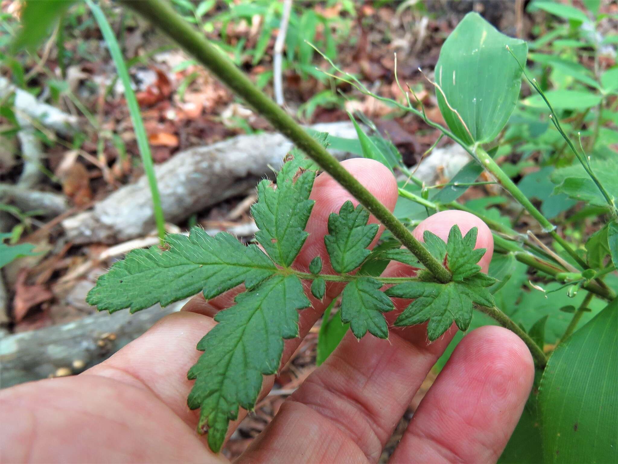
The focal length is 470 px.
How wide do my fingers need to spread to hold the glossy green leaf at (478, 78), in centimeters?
2.6 cm wide.
